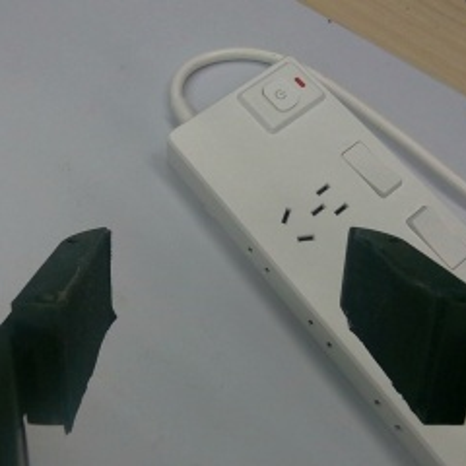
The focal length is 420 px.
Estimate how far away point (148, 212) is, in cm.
22.5
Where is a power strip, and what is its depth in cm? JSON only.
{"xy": [288, 169], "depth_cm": 20.6}
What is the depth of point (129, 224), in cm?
22.3
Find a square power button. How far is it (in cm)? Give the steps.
Pixel: (280, 98)
Endpoints: (266, 76), (296, 115)
Apparent size = sqrt((296 - 266)**2 + (115 - 76)**2) = 49 px
Actual size ~ 2.6 cm
Distance from the camera = focal length * actual size / apparent size = 420 * 2.6 / 49 = 22.3 cm
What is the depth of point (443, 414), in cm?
7.3
